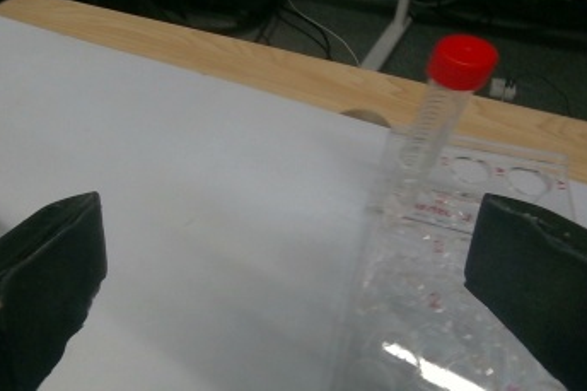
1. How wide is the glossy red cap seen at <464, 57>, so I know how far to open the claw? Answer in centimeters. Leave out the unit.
2.1
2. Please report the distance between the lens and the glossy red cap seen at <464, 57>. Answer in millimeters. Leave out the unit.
133
